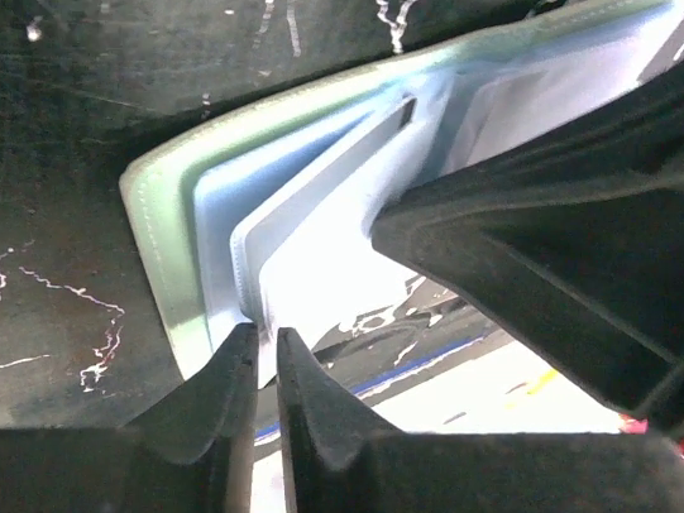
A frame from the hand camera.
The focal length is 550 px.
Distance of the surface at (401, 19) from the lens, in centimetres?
around 11.2cm

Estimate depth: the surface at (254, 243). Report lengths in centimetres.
around 13.5cm

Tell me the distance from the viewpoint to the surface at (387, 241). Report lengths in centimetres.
around 16.0cm

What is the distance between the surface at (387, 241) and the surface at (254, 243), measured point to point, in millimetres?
around 42mm

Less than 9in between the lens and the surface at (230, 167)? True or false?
true

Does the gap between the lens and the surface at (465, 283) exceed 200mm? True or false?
false

